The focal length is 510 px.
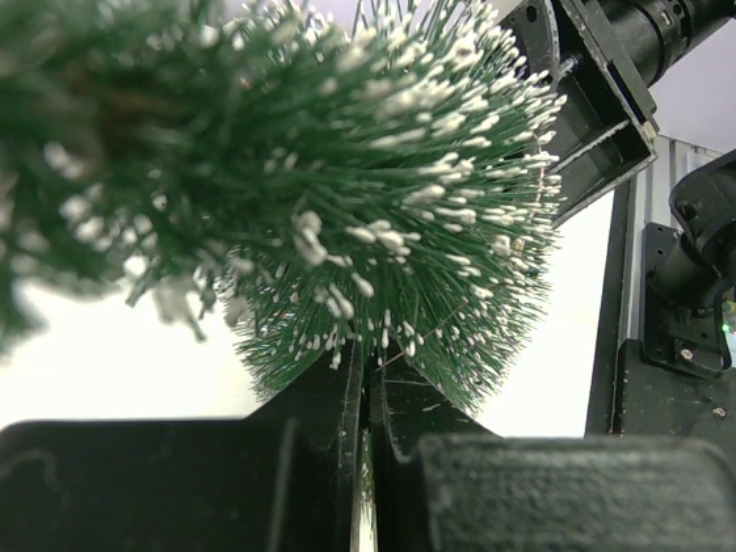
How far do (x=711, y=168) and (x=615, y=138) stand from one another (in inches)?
9.79

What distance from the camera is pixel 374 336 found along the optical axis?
12.0 centimetres

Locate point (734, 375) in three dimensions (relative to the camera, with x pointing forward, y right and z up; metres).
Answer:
(0.460, 0.328, -0.089)

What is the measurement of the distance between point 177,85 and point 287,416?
53 millimetres

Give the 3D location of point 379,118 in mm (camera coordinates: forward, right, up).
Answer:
(88, 2, 27)

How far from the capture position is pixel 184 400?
1.303 ft

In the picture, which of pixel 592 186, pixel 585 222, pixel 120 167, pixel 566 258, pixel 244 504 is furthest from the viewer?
pixel 585 222

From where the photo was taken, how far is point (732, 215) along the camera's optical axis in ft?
1.32

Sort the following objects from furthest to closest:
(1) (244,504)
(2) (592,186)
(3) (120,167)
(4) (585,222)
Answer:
(4) (585,222) → (2) (592,186) → (3) (120,167) → (1) (244,504)

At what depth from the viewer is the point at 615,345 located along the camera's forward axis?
48.2 centimetres

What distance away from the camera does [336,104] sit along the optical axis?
8.4 cm

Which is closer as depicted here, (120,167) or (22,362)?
(120,167)

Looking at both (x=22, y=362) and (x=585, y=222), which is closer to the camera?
(x=22, y=362)

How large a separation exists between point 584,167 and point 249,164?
21.2 cm

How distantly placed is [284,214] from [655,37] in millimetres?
270

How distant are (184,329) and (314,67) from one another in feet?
1.30

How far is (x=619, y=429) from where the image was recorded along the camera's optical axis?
0.42 metres

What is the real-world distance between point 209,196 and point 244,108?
0.049 feet

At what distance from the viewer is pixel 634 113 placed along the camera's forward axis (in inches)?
9.90

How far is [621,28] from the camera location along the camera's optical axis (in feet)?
0.85

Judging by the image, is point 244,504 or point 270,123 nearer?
point 244,504

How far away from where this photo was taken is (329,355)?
0.365 ft

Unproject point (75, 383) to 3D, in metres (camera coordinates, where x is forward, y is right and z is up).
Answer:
(0.397, -0.229, -0.084)
